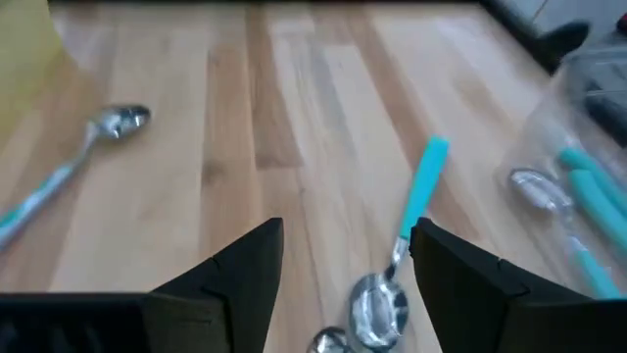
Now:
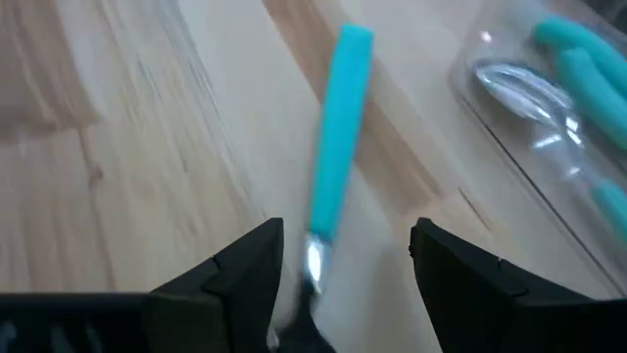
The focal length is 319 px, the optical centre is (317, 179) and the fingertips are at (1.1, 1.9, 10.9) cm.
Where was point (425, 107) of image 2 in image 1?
[477, 191]
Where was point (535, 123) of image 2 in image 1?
[549, 213]
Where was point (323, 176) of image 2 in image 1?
[410, 213]
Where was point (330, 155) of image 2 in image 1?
[416, 203]
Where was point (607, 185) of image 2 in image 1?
[586, 253]
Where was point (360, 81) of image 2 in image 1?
[438, 166]
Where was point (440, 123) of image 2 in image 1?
[484, 201]
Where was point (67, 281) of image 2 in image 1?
[292, 247]
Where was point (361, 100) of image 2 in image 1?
[437, 177]
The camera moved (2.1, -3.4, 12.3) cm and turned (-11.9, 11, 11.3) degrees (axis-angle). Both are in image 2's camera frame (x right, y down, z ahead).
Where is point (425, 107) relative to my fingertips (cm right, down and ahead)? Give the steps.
Same point in image 1: (477, 191)
Lens distortion: small
With the camera's turn undone = (477, 191) rotated by (11.9, -11, -11.3) degrees = (402, 102)
Shift in x = 402 - 425 = -23 px
Pixels from centre = 402 - 317 = 85 px
Depth = (focal length · move right - pixels from centre · move ahead) / shift = (319 · 2.1 - 85 · 12.3) / (-23) = (669.9 - 1045.5) / (-23) = -375.6 / (-23) = 16.3 cm
Right of the camera = (x - centre x) · depth / focal length = (425 - 317) · 16.3 / 319 = 5.5 cm
Down from the camera = (y - centre y) · depth / focal length = (107 - 179) · 16.3 / 319 = -3.7 cm
From the fingertips = (right, down, depth) - fingertips = (5.5, -3.7, 16.3) - (1.1, 1.9, 10.9) = (4.4, -5.6, 5.4) cm
Would the fingertips close on that exact spot? no
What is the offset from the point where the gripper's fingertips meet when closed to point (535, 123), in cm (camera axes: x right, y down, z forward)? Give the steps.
Same point in image 1: (549, 213)
Lens distortion: small
With the camera's turn undone = (549, 213) rotated by (11.9, -11, -11.3) degrees = (464, 110)
Shift in x = 464 - 535 = -71 px
Pixels from centre = 464 - 317 = 147 px
Depth = (focal length · move right - pixels from centre · move ahead) / shift = (319 · 2.1 - 147 · 12.3) / (-71) = (669.9 - 1808.1) / (-71) = -1138.2 / (-71) = 16.0 cm
Right of the camera = (x - centre x) · depth / focal length = (535 - 317) · 16.0 / 319 = 10.9 cm
Down from the camera = (y - centre y) · depth / focal length = (123 - 179) · 16.0 / 319 = -2.8 cm
From the fingertips = (right, down, depth) - fingertips = (10.9, -2.8, 16.0) - (1.1, 1.9, 10.9) = (9.8, -4.7, 5.1) cm
Would the fingertips close on that exact spot? no
